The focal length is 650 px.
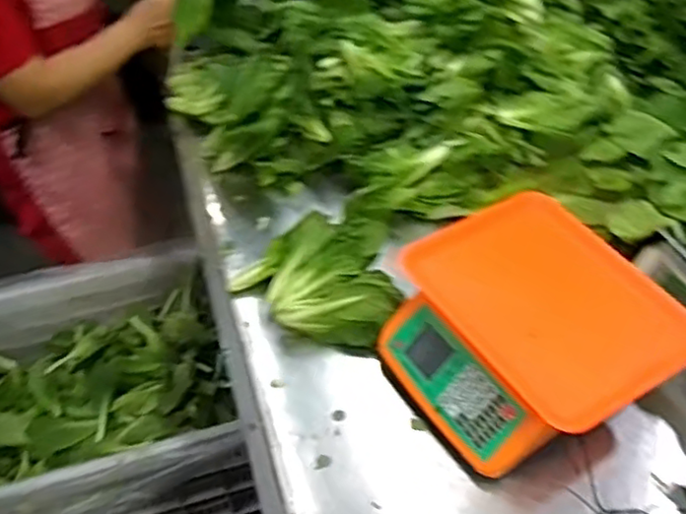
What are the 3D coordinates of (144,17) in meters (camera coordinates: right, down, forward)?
(-0.323, -0.379, 1.152)

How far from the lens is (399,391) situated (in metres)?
0.780

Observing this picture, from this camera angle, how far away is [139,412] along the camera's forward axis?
1.014 m

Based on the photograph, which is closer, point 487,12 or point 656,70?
point 487,12

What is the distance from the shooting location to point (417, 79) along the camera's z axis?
1.017 metres

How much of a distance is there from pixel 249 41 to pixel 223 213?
0.373m

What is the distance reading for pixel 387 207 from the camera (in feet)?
3.112

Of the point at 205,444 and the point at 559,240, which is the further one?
the point at 205,444

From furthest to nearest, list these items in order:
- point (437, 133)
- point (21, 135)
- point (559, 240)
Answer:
point (21, 135) > point (437, 133) > point (559, 240)

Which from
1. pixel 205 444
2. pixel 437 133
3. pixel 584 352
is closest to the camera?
pixel 584 352

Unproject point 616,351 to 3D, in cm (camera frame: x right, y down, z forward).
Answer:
(28.6, 10.0, 66.0)

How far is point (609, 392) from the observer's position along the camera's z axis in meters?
0.635

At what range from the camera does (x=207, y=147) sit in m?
1.072

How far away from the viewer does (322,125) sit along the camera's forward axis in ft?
3.388

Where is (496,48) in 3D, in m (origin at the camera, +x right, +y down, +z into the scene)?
(0.230, -0.299, 1.026)

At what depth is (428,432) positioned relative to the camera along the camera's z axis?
737 mm

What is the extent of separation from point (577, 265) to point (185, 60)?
2.523 ft

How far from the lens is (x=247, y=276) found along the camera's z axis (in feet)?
2.914

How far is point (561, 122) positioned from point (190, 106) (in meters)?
0.589

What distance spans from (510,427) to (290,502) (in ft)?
0.818

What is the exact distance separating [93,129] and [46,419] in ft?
1.702

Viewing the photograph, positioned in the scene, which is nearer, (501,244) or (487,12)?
(501,244)

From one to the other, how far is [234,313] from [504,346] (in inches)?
14.19
